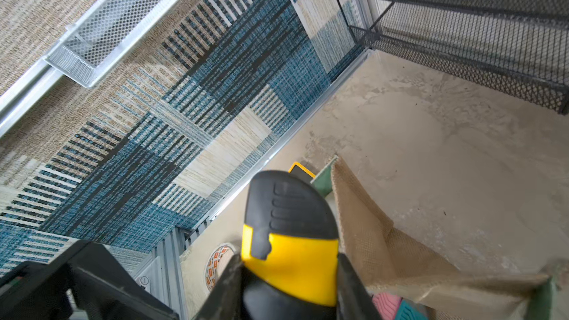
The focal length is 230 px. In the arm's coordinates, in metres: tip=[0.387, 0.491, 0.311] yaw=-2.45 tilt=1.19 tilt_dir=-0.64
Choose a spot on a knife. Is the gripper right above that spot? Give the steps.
Knife: pixel (289, 248)
Going straight down, the gripper lands at: (288, 270)
Gap right in the image ≈ 0.013 m
Gap up in the image ≈ 0.001 m
Image right, in the arm's axes = (cos(yaw), sin(yaw)) = (cos(-2.45), sin(-2.45)) = (-0.770, -0.638)
Image up, in the arm's axes = (-sin(yaw), cos(yaw)) = (0.638, -0.770)
Move = gap right × image right + gap up × image up = 0.013 × (-0.770, -0.638) + 0.001 × (0.638, -0.770) = (-0.009, -0.009) m
Target = tip + move = (0.387, 0.491) + (-0.009, -0.009) = (0.378, 0.482) m
Length of the move = √((-0.009)² + (-0.009)²) = 0.013 m
Lined up (within 0.02 m)? 0.013 < 0.02, so yes
